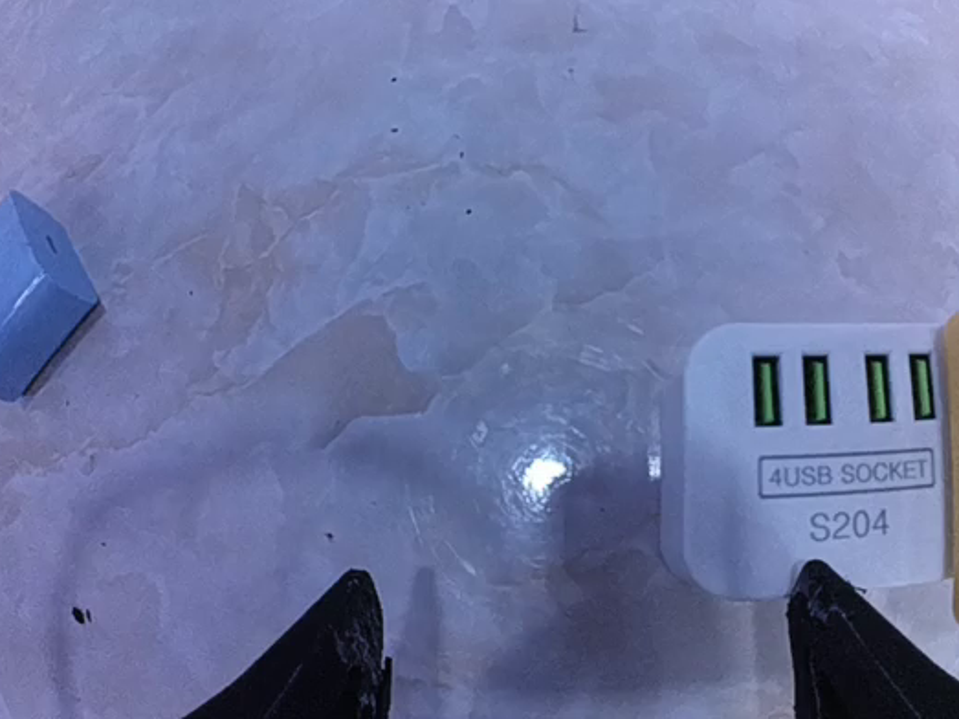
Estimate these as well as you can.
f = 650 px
You point straight at the white power strip after moving 1.5 in right and 0.7 in up.
The axial distance from the jaws to the white power strip is 0.8 in.
